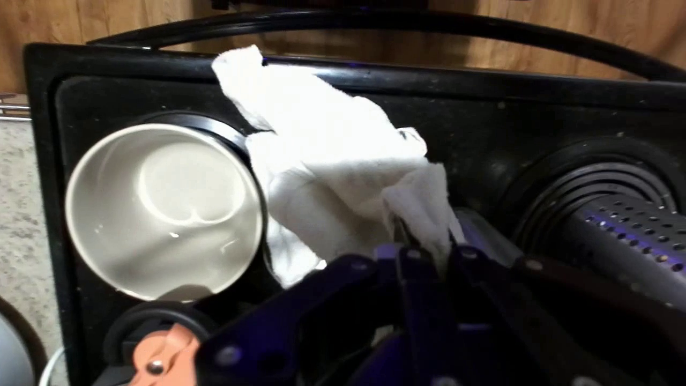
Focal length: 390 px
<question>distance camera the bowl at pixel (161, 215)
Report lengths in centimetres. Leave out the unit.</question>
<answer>40</answer>
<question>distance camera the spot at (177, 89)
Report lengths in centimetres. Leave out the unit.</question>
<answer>38</answer>
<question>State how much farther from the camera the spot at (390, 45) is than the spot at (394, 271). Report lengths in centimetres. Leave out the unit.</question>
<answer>111</answer>
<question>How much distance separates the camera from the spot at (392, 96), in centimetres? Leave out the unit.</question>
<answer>39</answer>
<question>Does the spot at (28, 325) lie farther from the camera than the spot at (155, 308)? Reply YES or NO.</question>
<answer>YES</answer>
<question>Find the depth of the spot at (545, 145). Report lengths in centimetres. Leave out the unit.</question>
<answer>42</answer>
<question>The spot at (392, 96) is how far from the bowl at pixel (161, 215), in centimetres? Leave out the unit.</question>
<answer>26</answer>
